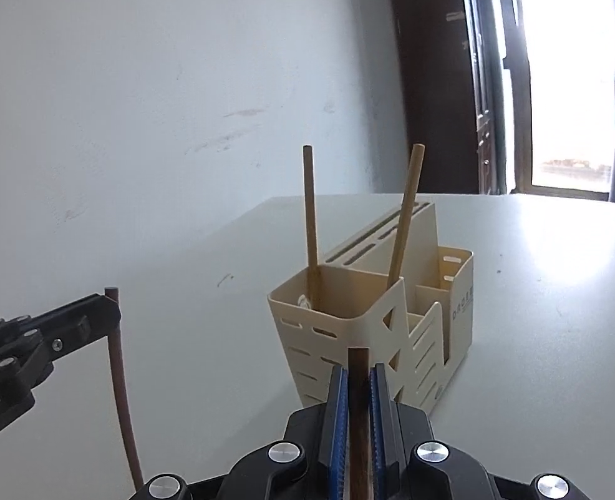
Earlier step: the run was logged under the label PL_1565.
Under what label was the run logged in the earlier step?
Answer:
PL_1565
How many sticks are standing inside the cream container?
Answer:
Two
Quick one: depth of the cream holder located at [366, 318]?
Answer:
I'd say 21.0 centimeters.
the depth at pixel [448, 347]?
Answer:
Roughly 32.9 centimeters.
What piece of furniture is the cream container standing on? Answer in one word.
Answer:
Table
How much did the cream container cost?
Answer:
Can't tell from the photo
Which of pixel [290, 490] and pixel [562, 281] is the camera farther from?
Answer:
Pixel [562, 281] is further.
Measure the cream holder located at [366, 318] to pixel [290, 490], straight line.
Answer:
Roughly 14.4 centimeters.
